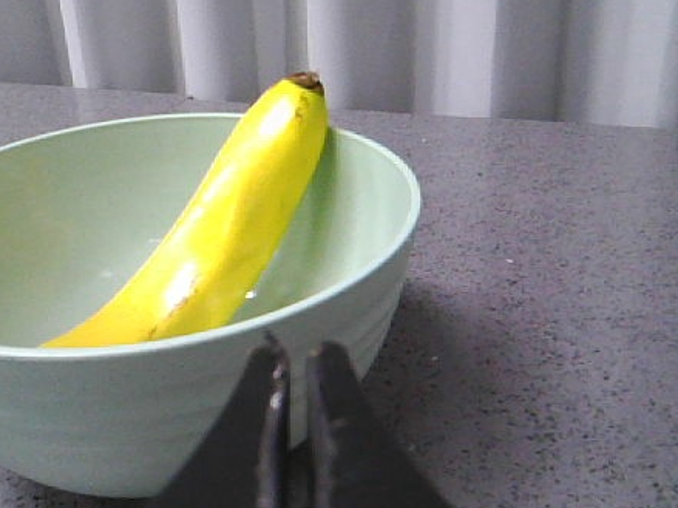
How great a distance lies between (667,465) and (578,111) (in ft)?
1.43

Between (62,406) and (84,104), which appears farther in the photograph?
(84,104)

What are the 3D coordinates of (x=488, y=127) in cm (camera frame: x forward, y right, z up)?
(63.1, 12.4, 10.5)

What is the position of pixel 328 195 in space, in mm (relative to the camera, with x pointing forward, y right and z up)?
(339, -5, 26)

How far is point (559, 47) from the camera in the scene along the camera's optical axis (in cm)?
64.8

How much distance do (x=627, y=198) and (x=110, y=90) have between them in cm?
52.4

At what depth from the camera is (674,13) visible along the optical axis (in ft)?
1.93

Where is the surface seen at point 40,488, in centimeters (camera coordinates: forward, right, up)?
(28.0, -10.9, -8.6)

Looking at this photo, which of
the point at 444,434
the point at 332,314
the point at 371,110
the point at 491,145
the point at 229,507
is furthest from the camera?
the point at 371,110

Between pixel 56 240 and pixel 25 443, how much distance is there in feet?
0.48

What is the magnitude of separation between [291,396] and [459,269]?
0.33 metres

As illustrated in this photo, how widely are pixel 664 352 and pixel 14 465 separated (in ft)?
0.89

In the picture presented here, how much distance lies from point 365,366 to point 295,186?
9.6 centimetres

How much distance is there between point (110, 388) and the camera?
0.20 m

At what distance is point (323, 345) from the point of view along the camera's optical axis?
0.370 feet

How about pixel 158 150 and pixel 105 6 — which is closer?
pixel 158 150

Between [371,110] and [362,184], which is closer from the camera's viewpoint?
[362,184]

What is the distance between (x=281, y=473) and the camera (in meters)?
0.09

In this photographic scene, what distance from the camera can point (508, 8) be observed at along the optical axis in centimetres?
61.8

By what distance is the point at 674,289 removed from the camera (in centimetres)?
39.9

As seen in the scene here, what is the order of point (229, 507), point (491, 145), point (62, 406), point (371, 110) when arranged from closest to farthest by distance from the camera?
point (229, 507) → point (62, 406) → point (491, 145) → point (371, 110)

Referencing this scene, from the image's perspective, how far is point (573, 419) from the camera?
12.34 inches

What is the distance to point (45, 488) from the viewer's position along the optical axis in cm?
28.0
